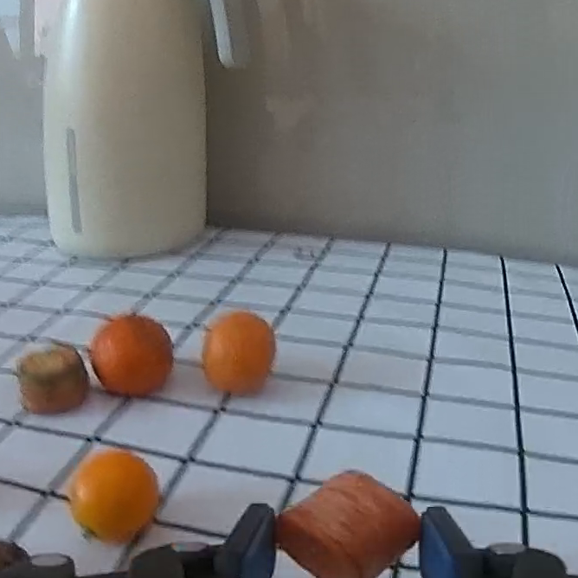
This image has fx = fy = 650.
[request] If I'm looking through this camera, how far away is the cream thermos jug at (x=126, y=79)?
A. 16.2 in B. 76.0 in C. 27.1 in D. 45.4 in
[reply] A.
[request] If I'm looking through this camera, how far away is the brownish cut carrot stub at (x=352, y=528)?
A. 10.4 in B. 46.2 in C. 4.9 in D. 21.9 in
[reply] C.
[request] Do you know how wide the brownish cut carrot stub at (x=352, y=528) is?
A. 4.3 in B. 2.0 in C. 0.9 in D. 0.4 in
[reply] C.
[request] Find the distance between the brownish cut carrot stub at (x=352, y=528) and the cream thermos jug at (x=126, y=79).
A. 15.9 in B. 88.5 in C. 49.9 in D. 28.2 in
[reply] A.
